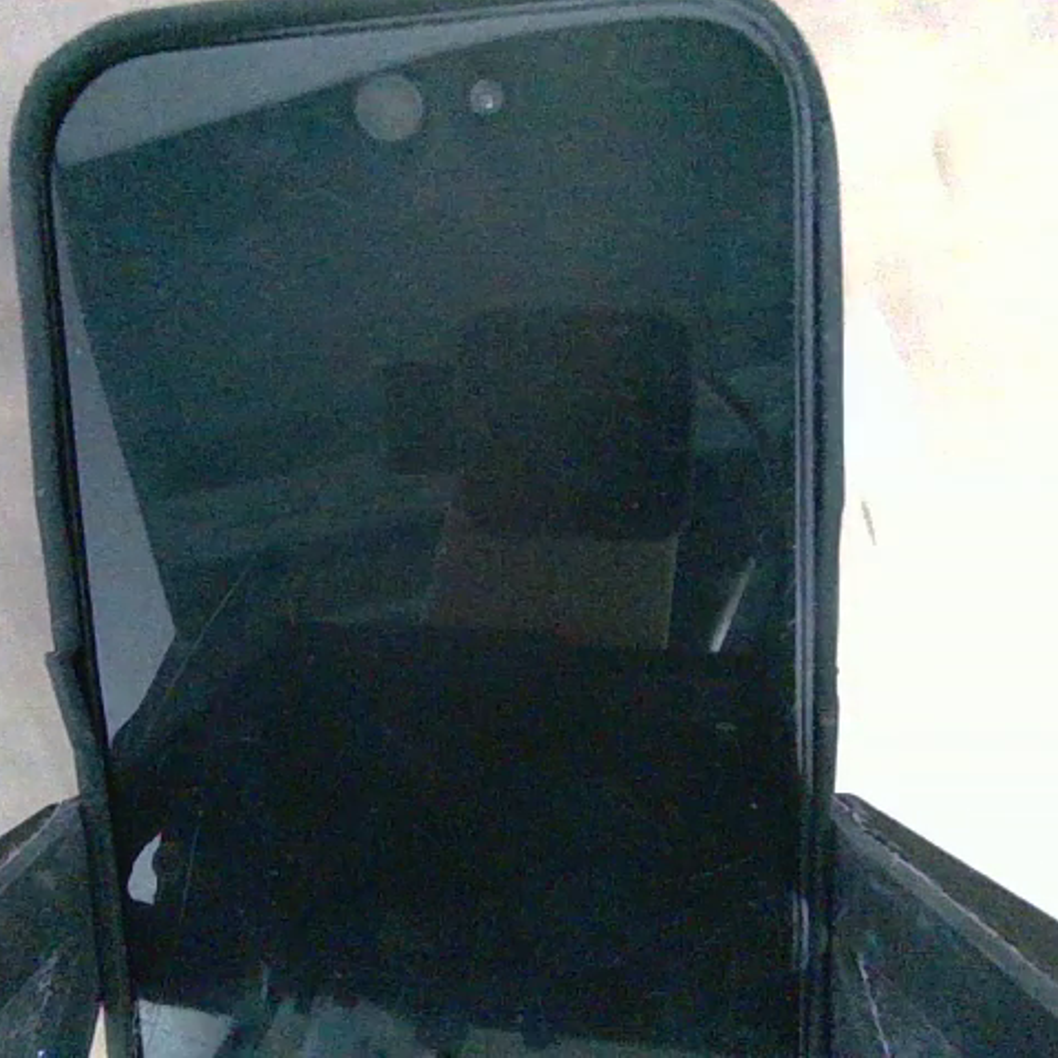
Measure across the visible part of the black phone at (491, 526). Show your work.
Actual size ≈ 7.8 cm
Opposite edges: (66, 529), (835, 525)
Size in pixels = sqrt((835 - 66)^2 + (529 - 525)^2) = 769 px
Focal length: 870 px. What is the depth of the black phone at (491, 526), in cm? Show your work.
Distance = focal length * actual size / size in pixels = 870 * 7.8 / 769 = 8.8 cm
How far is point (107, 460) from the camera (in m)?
0.089
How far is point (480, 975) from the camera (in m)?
0.088
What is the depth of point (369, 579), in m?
0.087
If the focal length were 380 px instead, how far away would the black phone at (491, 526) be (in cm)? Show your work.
Distance = focal length * actual size / size in pixels = 380 * 7.8 / 769 = 3.9 cm
